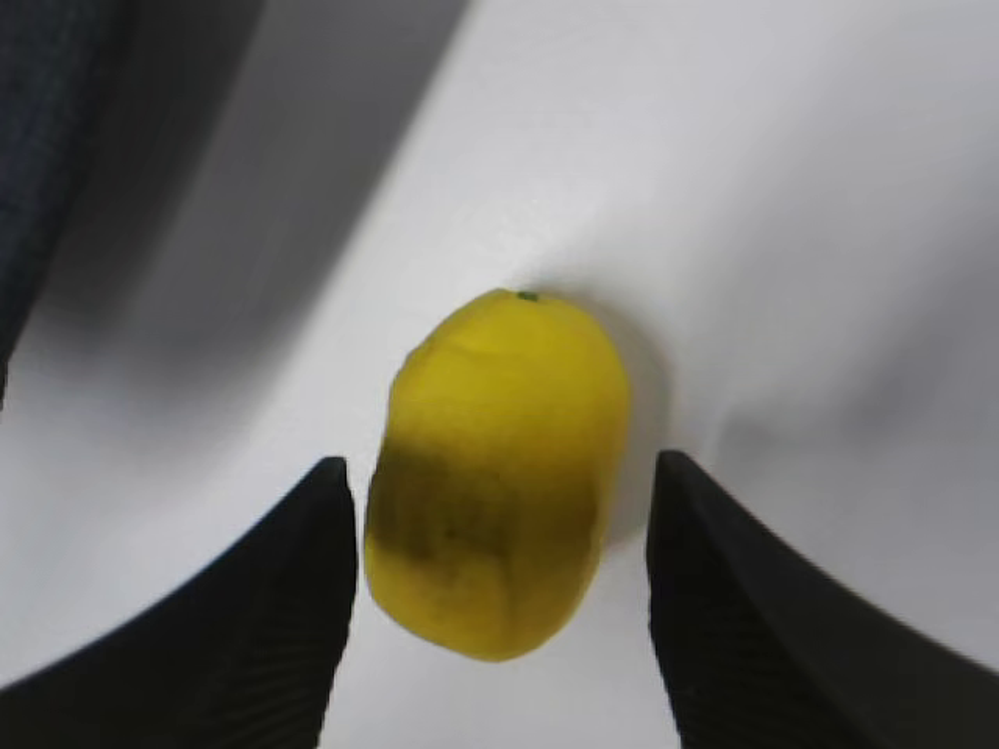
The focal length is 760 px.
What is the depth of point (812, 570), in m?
0.085
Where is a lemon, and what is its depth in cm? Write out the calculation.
Pixel: (490, 495)
Endpoints: (456, 650), (535, 295)
Apparent size = sqrt((535 - 456)^2 + (650 - 295)^2) = 364 px
Physical size: about 5.6 cm
Depth = focal length * physical size / apparent size = 760 * 5.6 / 364 = 11.7 cm
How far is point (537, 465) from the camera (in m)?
0.113
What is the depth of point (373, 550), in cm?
11.7
